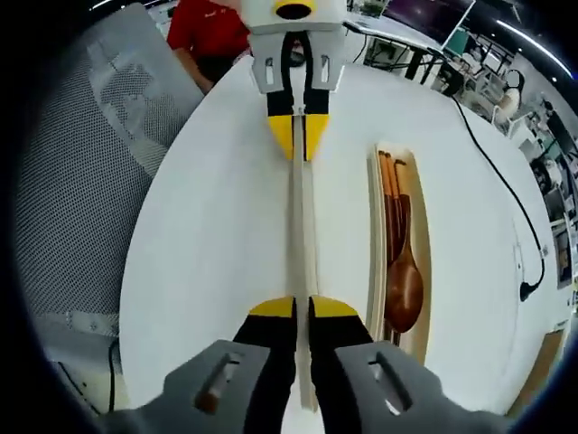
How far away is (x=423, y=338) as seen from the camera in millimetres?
108

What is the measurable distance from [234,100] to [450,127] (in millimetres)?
414

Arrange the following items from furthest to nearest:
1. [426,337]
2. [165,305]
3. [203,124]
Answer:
[203,124] > [165,305] > [426,337]

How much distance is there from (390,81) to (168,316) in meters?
0.551

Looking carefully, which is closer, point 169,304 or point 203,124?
point 169,304

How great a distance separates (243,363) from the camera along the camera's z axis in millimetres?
48

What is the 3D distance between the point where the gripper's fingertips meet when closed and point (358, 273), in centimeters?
4.8

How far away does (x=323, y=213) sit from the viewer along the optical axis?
17.6 cm

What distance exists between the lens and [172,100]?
211 mm

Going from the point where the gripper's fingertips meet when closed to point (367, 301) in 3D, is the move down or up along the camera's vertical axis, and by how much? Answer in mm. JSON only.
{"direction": "down", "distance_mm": 21}

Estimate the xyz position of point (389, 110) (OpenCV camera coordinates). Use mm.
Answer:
(153, -171, 263)

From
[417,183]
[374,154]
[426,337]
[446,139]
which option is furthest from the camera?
[446,139]

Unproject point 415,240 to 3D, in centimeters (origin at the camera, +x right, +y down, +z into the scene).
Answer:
(11.1, 2.7, 15.5)

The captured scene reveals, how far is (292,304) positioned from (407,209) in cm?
14.2

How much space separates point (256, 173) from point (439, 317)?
0.805 ft

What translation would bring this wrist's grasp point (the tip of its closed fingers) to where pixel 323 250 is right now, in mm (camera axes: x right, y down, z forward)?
(10, -23, 33)

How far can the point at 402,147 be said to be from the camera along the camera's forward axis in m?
0.194

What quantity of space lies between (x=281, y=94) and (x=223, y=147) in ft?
0.342

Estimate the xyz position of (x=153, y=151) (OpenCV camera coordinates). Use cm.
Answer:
(-20.3, -8.5, 20.1)

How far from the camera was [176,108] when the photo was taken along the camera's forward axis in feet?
0.730

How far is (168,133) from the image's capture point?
0.219 meters

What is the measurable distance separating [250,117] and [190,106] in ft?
0.413

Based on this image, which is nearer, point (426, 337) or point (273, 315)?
point (273, 315)

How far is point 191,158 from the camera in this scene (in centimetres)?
20.0

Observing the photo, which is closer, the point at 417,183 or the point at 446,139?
the point at 417,183

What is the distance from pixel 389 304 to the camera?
120 millimetres

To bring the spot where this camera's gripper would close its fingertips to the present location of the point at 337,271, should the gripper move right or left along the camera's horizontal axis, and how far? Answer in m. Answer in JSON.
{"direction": "right", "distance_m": 0.021}
